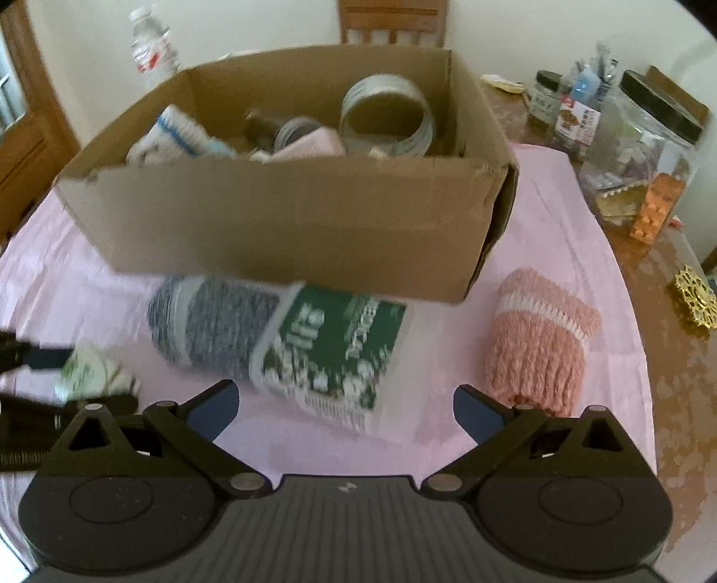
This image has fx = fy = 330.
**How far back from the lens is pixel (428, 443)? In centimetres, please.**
Around 16.1 cm.

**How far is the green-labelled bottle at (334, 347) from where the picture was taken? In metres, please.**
It's about 0.149 m away.

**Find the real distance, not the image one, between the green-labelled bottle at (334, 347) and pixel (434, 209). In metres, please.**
About 0.077 m, straight-line.

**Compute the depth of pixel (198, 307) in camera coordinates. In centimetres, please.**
Roughly 16.9 cm from the viewpoint.

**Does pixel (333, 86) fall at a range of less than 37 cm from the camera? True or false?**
true

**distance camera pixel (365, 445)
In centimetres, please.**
It's about 16.3 cm away.

